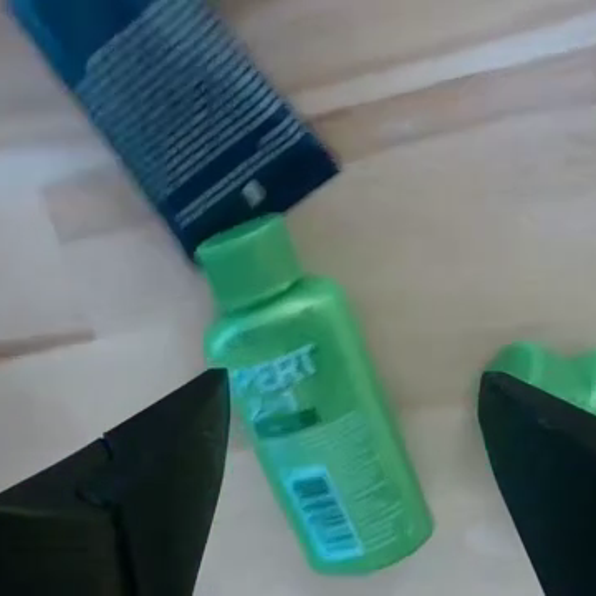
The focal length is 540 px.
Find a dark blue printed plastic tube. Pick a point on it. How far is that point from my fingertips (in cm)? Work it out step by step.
Where the fingertips would meet: pixel (353, 397), depth ≈ 11.0 cm
Dark blue printed plastic tube: pixel (217, 148), depth ≈ 13.7 cm
Ahead = object depth − fingertip depth = 13.7 − 11.0 = 2.7 cm
Right of the fingertips ≈ -3.2 cm
Down from the fingertips ≈ -5.9 cm
Straight-line distance = √(ahead² + right² + down²) = √(2.7² + (-3.2)² + (-5.9)²) = 7.2 cm
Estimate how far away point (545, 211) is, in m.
0.154
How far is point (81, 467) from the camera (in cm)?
6.5
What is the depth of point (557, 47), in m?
0.138
